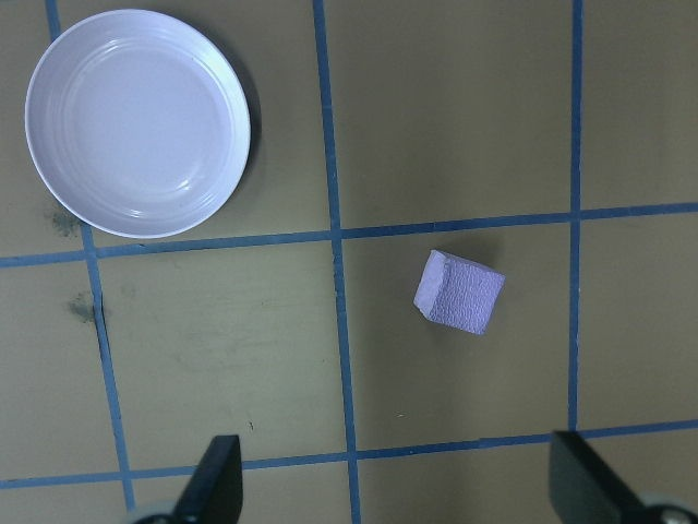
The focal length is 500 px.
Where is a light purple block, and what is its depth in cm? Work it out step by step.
Pixel: (459, 289)
Endpoints: (421, 280), (493, 305)
Span in pixels = sqrt((493 - 421)**2 + (305 - 280)**2) = 76 px
True span ~ 7.3 cm
Depth = focal length * true span / span in pixels = 500 * 7.3 / 76 = 48.0 cm
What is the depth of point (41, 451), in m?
0.527
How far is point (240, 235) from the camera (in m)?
0.496
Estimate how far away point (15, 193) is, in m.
0.480
